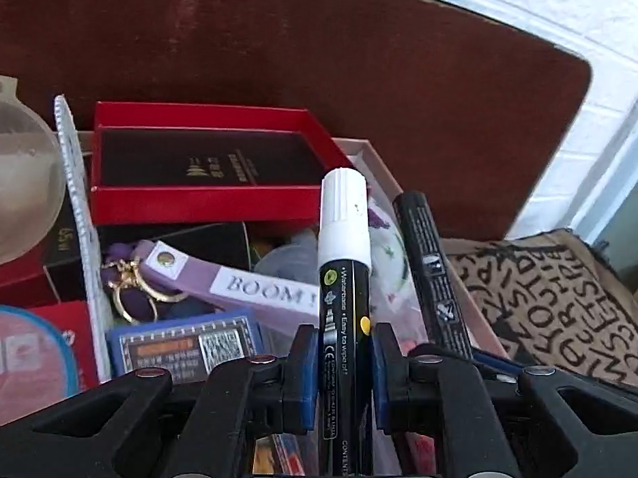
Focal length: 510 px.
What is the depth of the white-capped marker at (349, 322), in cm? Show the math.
Real size: about 1.5 cm
Endpoints: (319, 322), (369, 322)
Size in the image = 369 - 319 = 50 px
Depth = focal length * real size / size in the image = 510 * 1.5 / 50 = 15.3 cm
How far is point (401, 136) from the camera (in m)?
0.416
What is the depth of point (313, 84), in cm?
34.7
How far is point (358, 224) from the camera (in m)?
0.169
